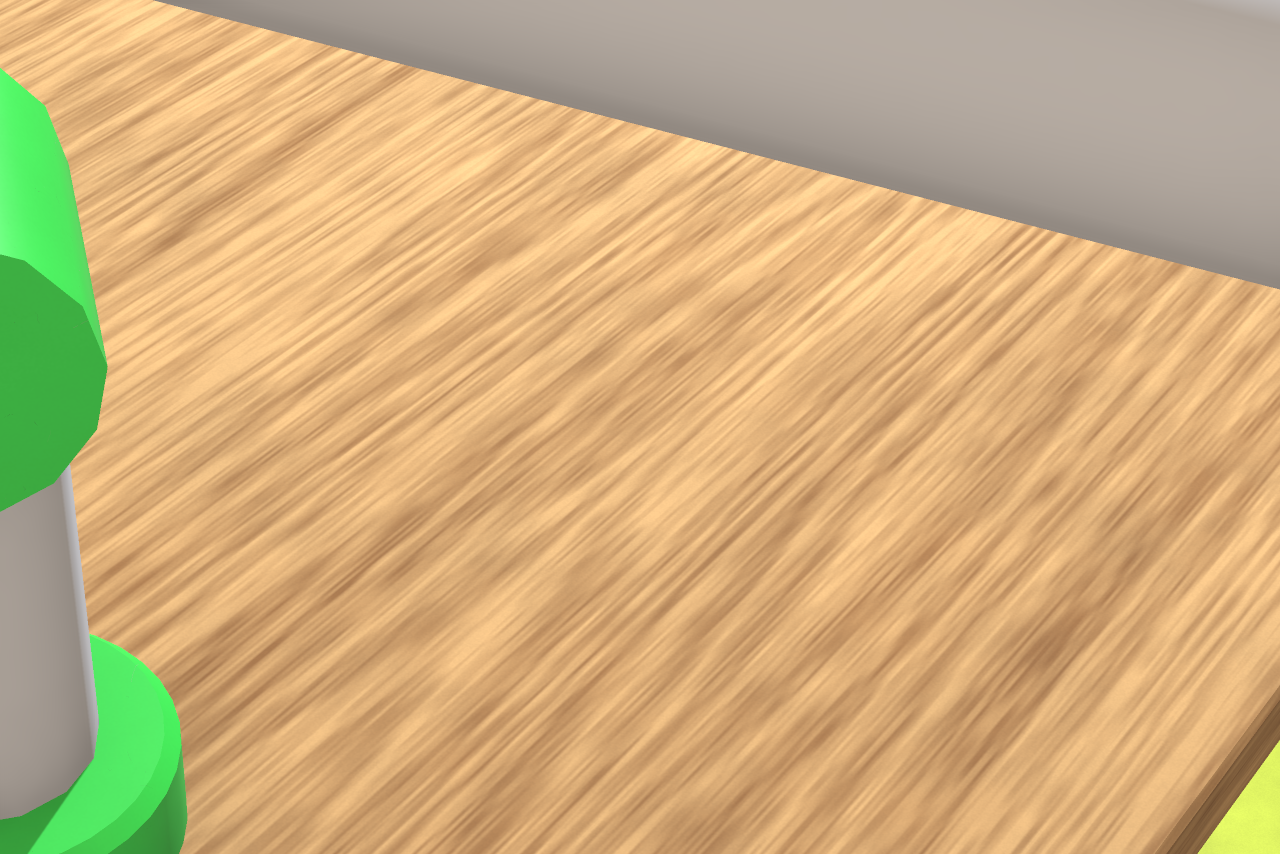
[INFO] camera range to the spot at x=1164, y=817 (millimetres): 712
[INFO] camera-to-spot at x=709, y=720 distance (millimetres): 733
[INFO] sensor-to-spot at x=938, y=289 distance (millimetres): 904
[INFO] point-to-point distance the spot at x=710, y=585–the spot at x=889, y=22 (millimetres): 359
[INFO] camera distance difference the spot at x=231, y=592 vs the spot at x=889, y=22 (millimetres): 327
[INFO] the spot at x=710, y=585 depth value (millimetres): 778
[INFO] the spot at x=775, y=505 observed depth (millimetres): 808
